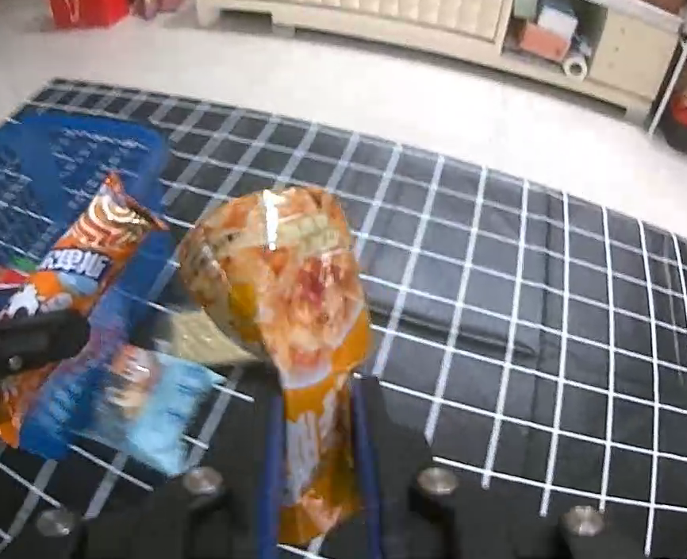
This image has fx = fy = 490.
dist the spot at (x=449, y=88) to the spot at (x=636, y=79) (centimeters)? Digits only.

66.8

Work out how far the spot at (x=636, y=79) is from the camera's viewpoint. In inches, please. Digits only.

51.9

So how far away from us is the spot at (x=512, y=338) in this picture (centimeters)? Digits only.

40.1

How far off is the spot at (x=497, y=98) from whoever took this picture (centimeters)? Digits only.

147.3

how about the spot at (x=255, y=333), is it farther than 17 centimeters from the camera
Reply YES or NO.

NO

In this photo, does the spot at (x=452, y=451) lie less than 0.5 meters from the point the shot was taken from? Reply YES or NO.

YES

